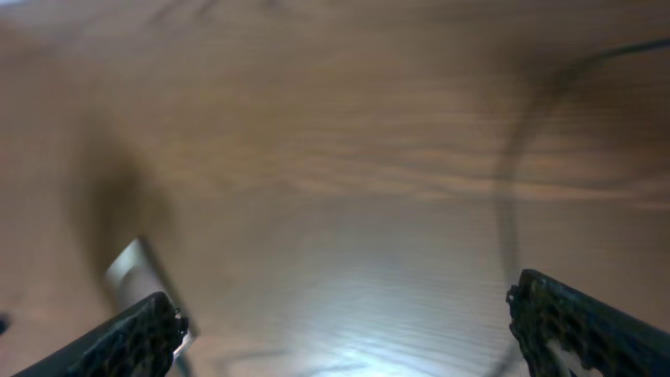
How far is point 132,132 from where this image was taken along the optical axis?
504mm

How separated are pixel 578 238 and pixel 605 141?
9.1 centimetres

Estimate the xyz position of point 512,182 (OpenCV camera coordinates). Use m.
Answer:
(0.175, -0.004, 0.327)

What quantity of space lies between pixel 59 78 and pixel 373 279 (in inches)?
24.63

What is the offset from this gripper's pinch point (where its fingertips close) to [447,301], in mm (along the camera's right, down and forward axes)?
(114, 78, 239)

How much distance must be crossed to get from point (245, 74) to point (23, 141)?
0.457m

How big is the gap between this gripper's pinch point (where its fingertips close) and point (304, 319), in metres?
0.309

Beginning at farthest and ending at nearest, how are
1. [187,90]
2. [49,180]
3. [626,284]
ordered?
1. [49,180]
2. [187,90]
3. [626,284]

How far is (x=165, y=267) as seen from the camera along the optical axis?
45.3 centimetres

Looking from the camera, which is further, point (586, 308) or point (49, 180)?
point (49, 180)

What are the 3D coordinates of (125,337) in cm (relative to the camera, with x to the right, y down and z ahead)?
(-4.5, 3.3, 7.3)

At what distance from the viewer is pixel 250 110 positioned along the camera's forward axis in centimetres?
43.6

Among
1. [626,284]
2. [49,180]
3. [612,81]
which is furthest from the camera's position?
[49,180]

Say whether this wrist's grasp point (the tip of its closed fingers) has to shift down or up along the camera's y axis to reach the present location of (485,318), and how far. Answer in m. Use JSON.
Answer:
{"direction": "down", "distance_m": 0.091}

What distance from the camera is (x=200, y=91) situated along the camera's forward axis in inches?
18.45

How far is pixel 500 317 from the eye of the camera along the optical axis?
0.316 m

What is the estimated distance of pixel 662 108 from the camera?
29.5 cm

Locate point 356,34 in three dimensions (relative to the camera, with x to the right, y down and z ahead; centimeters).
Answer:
(2.9, -18.0, 40.0)

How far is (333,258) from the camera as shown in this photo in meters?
0.377

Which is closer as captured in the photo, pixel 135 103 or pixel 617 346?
pixel 617 346

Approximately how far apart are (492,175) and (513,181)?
0.020 meters

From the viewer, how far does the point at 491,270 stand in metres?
0.324

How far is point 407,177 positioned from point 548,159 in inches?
5.19

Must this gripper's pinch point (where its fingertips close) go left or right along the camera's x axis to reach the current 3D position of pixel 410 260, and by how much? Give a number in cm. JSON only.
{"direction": "right", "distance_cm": 8.2}

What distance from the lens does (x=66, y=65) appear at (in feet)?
1.888

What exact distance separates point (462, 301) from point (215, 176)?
326 millimetres

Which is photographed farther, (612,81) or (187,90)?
(187,90)
